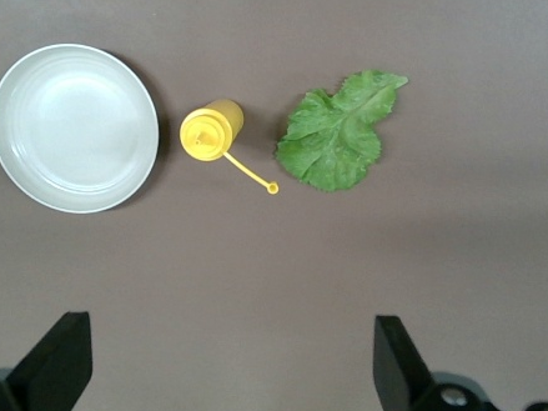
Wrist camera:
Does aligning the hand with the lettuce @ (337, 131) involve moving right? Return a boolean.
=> True
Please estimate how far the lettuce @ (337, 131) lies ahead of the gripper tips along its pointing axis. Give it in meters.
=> The lettuce @ (337, 131) lies ahead of the gripper tips, along the gripper axis, by 0.409 m.
